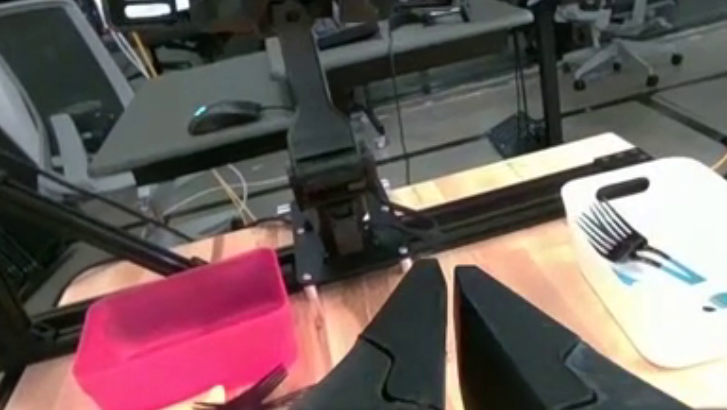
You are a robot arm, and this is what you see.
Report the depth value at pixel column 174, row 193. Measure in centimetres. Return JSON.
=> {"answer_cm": 311.4}
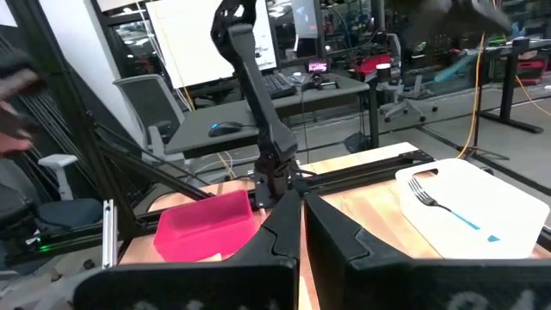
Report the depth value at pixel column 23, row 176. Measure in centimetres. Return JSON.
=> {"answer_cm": 156.8}
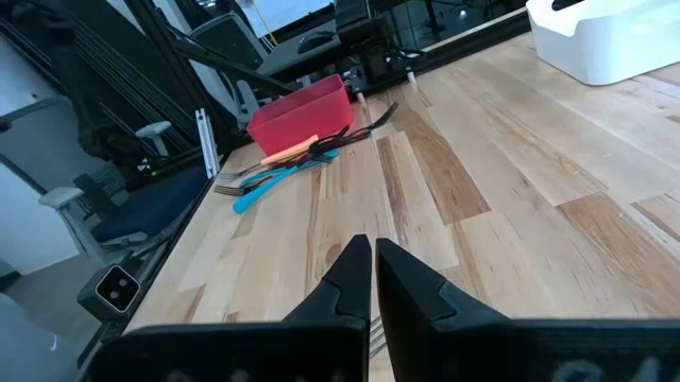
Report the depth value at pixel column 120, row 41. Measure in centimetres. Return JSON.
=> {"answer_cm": 257.3}
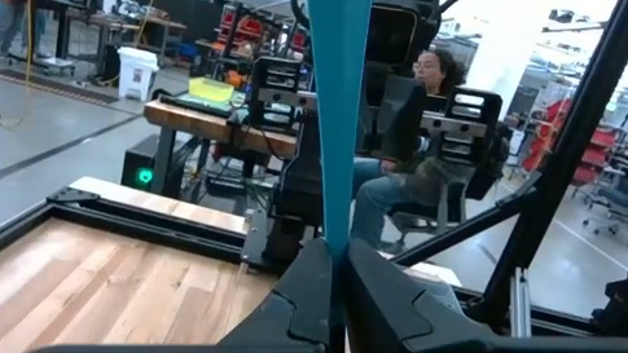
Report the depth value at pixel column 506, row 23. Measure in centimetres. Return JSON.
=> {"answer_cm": 474.4}
